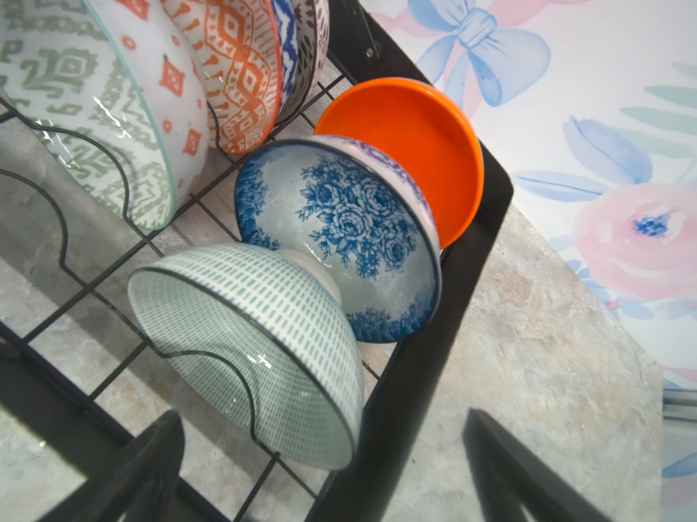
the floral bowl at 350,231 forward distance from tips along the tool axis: 0.126 meters
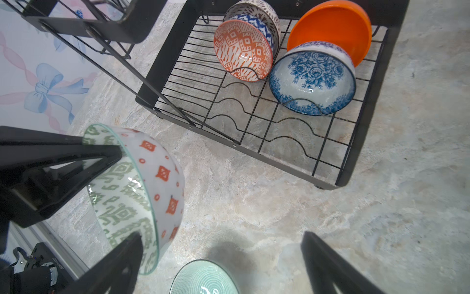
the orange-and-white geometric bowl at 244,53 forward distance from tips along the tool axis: 0.330 meters
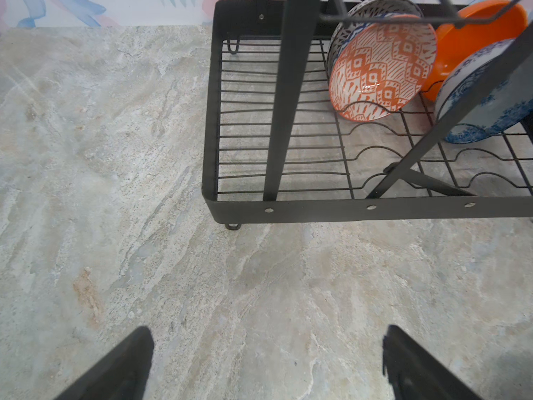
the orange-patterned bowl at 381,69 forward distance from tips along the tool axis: 0.287 meters
